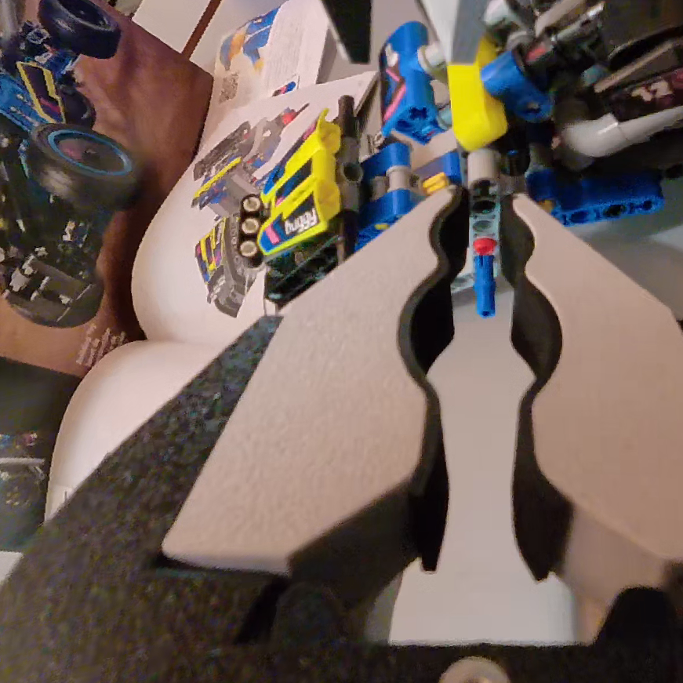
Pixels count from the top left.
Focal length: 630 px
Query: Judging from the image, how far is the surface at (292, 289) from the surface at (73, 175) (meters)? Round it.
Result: About 0.17 meters
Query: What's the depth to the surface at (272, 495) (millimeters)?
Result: About 76 millimeters
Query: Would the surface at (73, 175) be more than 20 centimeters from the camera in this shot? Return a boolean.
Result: True
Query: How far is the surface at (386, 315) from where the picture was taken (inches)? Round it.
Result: About 4 inches
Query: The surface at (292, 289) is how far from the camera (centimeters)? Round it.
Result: About 19 centimeters
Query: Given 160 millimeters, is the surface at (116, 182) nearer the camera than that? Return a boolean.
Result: False
